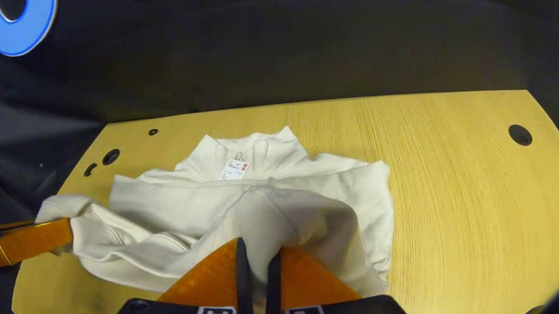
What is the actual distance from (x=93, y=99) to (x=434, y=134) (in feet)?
2.127

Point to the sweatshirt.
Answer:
(250,204)

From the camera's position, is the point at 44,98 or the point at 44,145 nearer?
the point at 44,98

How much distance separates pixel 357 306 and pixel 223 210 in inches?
10.38

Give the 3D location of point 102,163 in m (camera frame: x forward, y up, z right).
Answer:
(0.459, -0.029, -0.401)

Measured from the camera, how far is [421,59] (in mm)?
314

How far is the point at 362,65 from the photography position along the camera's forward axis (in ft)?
1.127

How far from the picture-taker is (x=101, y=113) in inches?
17.92

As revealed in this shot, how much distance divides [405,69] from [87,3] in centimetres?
49.5

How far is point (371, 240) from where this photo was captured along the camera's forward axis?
0.815ft

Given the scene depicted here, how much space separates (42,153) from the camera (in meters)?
0.494

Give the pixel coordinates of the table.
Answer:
[488,220]

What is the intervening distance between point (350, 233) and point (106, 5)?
39.5 cm

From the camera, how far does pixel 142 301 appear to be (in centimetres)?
6.6

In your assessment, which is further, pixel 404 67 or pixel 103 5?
pixel 404 67

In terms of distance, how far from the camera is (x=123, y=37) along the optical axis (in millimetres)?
266

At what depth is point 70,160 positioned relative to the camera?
549 millimetres

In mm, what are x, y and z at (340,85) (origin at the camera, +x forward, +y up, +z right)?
(390, 134, 105)

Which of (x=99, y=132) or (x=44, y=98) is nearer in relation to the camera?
(x=44, y=98)
